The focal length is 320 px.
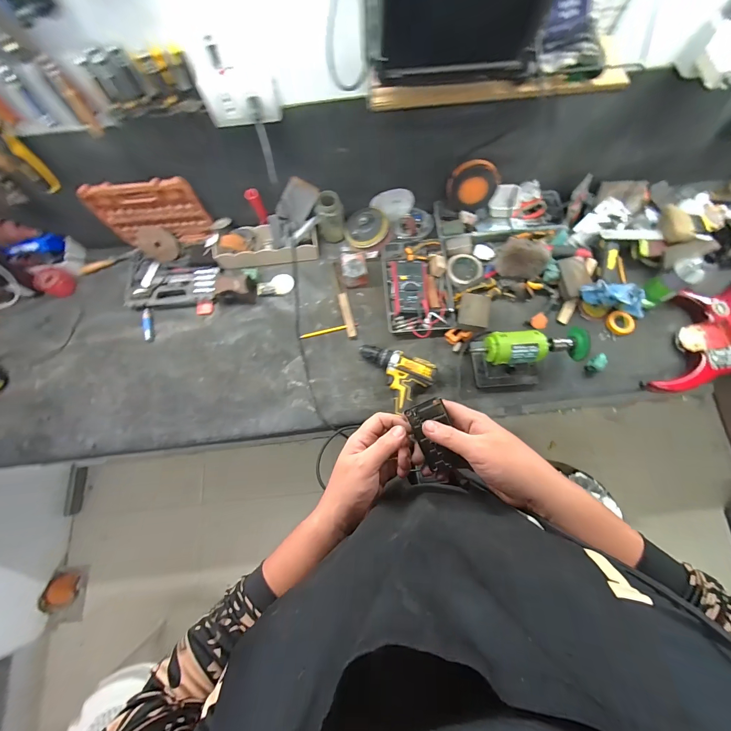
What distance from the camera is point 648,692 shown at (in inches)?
5.77

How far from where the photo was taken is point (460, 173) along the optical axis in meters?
0.793

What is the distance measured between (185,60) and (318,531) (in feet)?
2.548

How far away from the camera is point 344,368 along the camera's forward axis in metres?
0.805

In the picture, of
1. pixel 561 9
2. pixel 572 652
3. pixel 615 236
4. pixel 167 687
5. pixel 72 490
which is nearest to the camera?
pixel 572 652

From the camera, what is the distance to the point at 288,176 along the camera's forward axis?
76.5 centimetres

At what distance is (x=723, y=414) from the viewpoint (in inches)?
57.73

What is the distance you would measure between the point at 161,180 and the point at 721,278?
4.967 feet

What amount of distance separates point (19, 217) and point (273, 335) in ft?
2.300

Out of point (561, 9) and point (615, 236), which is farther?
point (615, 236)

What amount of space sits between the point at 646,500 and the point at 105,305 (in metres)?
2.323

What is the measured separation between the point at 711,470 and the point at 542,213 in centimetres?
153.8

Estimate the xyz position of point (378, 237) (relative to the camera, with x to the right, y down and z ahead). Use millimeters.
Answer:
(37, -356, 882)

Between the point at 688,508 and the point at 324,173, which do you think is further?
the point at 688,508

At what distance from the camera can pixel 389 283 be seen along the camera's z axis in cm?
86.5

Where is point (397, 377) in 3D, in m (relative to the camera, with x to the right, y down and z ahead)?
(0.078, 0.030, 0.769)

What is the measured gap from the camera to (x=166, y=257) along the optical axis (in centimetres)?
89.3

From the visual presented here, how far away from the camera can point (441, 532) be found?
0.273 metres

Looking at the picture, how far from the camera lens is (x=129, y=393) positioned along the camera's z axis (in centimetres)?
81.7

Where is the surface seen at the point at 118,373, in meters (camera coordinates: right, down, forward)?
(-0.688, 0.021, 0.883)

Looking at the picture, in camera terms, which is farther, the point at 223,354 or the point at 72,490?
the point at 72,490

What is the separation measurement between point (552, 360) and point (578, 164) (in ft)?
1.756

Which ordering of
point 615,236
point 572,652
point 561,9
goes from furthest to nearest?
1. point 615,236
2. point 561,9
3. point 572,652
